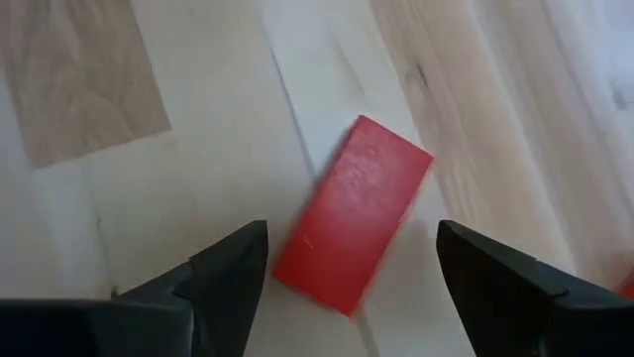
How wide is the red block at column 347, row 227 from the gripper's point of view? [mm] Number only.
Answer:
29
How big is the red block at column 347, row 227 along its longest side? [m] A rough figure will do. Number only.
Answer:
0.06
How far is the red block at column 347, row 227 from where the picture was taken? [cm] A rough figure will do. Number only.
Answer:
10
